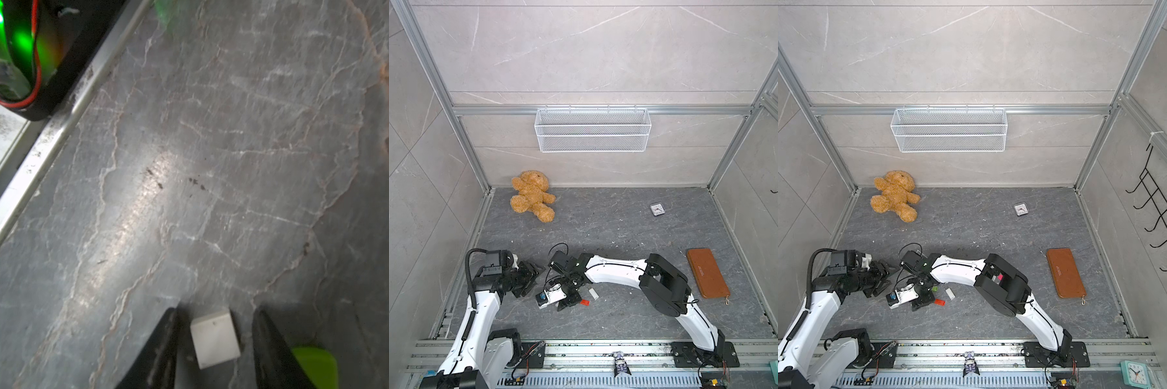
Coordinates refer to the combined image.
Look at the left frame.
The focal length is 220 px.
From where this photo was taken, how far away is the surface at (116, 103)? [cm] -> 11.4 centimetres or so.
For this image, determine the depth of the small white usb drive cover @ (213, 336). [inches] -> 3.7 inches, roughly.
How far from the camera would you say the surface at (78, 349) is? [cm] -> It's roughly 10.4 centimetres from the lens.
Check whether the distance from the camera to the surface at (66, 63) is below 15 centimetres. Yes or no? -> Yes
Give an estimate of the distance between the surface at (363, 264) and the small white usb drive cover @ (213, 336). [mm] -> I'd say 73 millimetres.
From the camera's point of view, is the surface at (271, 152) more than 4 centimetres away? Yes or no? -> Yes
